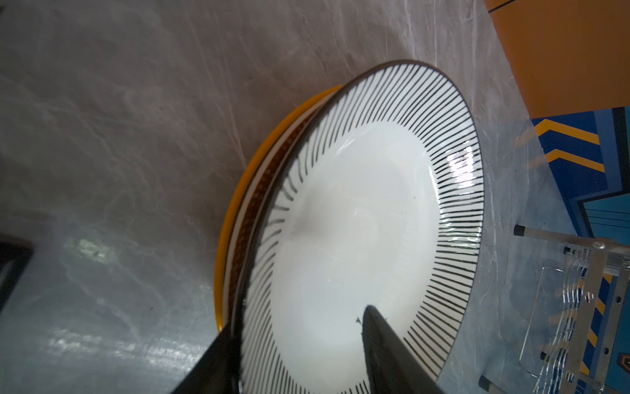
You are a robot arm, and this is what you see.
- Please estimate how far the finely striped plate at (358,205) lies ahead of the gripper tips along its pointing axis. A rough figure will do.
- 0.07 metres ahead.
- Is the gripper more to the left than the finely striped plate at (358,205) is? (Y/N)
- Y
